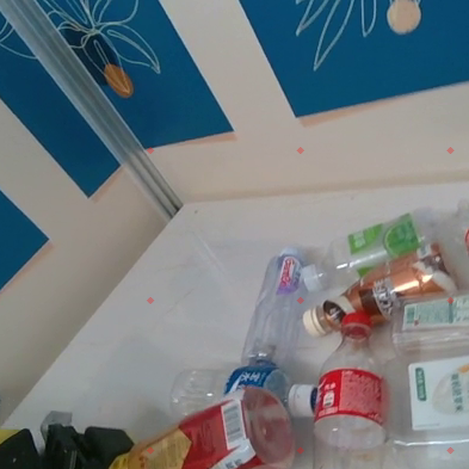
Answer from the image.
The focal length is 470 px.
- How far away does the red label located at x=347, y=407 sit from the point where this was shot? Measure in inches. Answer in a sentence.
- The z-distance from the camera to the red label located at x=347, y=407 is 15.0 inches.
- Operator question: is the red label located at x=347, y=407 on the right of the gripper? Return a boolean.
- True
